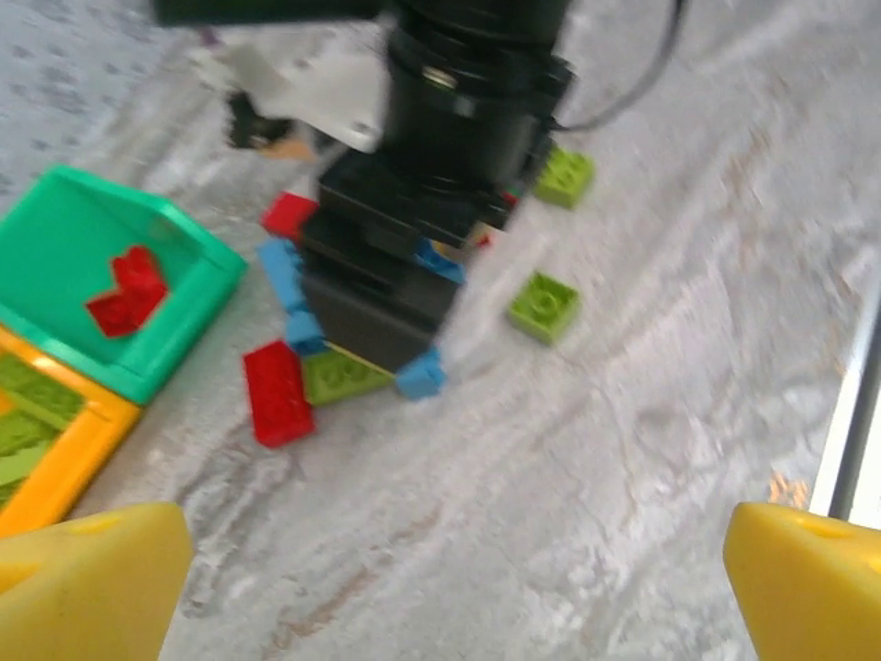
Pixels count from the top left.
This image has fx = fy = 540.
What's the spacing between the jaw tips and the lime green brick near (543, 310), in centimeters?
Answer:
Approx. 23.5 cm
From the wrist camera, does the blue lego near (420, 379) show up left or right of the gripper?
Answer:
Left
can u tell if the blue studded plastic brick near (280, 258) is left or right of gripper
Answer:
Left
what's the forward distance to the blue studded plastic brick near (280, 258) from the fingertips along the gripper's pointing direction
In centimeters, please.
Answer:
Approx. 29.2 cm
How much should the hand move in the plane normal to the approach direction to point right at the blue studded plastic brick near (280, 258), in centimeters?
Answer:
Left by 12.1 cm, down by 4.4 cm
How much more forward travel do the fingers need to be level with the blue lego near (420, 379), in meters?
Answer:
Approx. 0.200 m
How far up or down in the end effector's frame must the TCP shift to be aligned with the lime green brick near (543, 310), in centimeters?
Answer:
Down by 5.4 cm
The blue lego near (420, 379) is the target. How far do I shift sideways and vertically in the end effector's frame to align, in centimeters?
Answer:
Left by 1.9 cm, down by 8.7 cm
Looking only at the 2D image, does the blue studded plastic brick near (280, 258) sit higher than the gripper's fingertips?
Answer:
Yes
